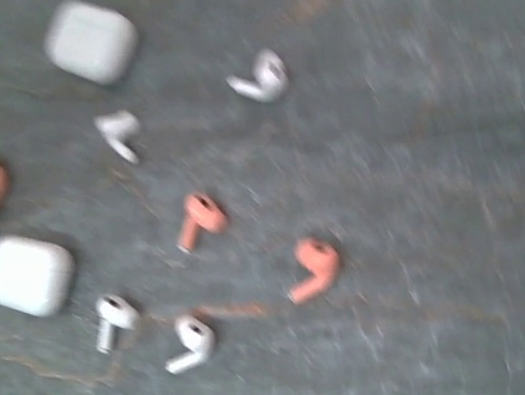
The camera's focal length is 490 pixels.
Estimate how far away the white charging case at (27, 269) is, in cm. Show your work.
Actual size ≈ 4.3 cm
Edges: (18, 310), (35, 241)
Apparent size = √((35 - 18)² + (310 - 241)²) = 71 px
Depth = focal length · actual size / apparent size = 490 · 4.3 / 71 = 29.7 cm
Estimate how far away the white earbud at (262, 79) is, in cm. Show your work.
Actual size ≈ 2.7 cm
Edges: (244, 95), (282, 64)
Apparent size = √((282 - 244)² + (95 - 64)²) = 49 px
Depth = focal length · actual size / apparent size = 490 · 2.7 / 49 = 27.0 cm
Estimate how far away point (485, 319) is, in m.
0.207
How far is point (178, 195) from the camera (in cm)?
28.0
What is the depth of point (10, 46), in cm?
36.2
